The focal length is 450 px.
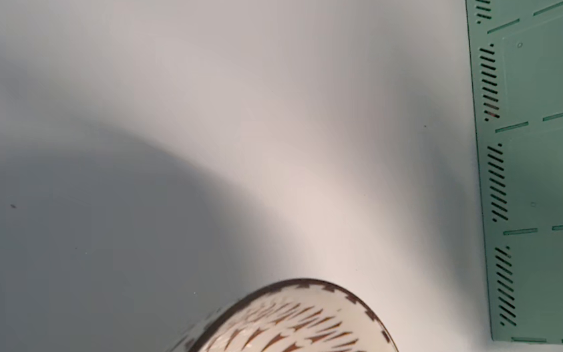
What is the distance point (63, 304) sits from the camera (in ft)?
0.41

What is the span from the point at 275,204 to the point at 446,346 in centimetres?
17.9

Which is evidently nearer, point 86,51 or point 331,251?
point 86,51

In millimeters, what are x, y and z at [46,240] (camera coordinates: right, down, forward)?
(-64, 17, 123)

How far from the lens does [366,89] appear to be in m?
0.26

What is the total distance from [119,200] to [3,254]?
0.115 ft

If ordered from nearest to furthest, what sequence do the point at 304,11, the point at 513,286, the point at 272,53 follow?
the point at 272,53 < the point at 304,11 < the point at 513,286

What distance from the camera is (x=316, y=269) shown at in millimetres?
204

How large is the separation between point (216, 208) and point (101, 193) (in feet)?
0.14

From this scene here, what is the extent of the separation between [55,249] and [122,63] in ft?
0.19

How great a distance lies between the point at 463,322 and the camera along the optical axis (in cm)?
31.4

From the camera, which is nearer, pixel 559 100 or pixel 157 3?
pixel 157 3

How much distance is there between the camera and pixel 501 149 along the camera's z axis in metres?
0.36

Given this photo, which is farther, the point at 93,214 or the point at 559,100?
the point at 559,100

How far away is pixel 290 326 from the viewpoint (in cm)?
13.8

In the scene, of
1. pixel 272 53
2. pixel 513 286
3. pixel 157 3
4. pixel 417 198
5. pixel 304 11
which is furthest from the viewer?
pixel 513 286

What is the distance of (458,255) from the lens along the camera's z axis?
1.052 ft

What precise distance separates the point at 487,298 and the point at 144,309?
11.81 inches

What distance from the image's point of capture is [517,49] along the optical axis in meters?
0.37

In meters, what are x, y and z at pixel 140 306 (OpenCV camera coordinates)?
(-0.045, 0.040, 0.141)

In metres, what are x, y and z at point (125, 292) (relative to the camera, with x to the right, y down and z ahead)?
(-0.048, 0.035, 0.138)

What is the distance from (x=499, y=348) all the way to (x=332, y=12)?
11.33 inches

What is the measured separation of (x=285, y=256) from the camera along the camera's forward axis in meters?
0.19
